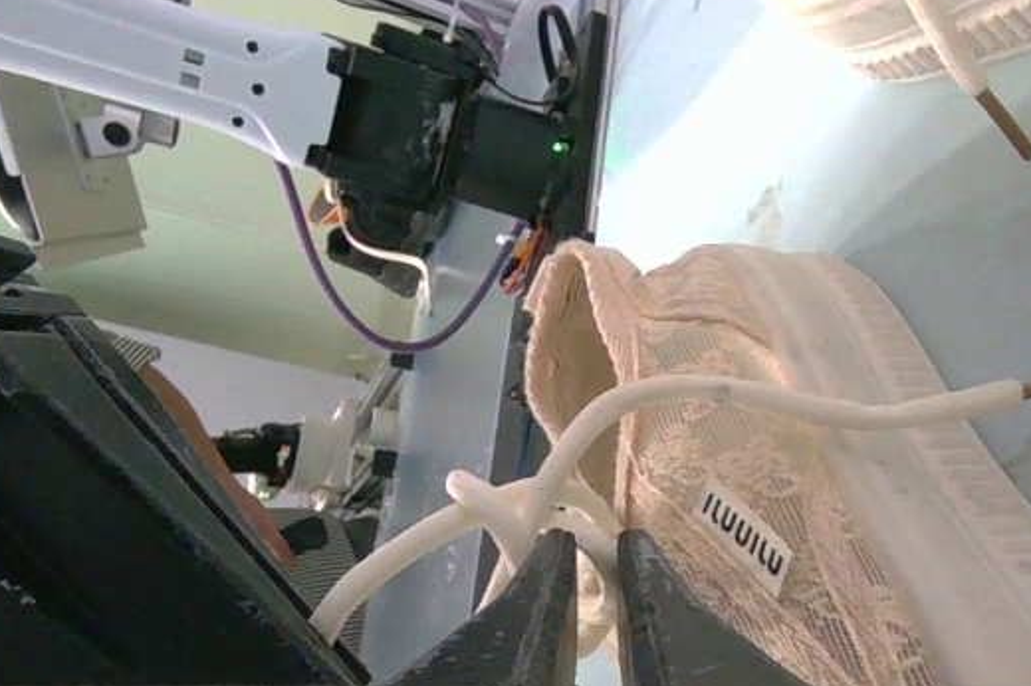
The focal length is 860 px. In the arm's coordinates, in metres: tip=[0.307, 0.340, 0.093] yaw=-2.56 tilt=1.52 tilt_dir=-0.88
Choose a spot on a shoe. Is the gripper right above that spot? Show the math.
Shoe: at (885, 18)
Going straight down, the gripper lands at: (593, 547)
Error right in the image ≈ 0.049 m
Error up in the image ≈ 0.126 m
Image right, in the arm's axes = (cos(yaw), sin(yaw)) = (cos(-2.56), sin(-2.56)) = (-0.836, -0.549)
Image up, in the arm's axes = (-sin(yaw), cos(yaw)) = (0.549, -0.836)
Move = error right · image right + error up · image up = 0.049 · (-0.836, -0.549) + 0.126 · (0.549, -0.836) = (0.028, -0.132) m
Goal = tip + move = (0.307, 0.340) + (0.028, -0.132) = (0.335, 0.208) m
Length of the move = √(0.028² + (-0.132)²) = 0.135 m
Lined up (within 0.02 m)? 0.135 ≥ 0.02, so no
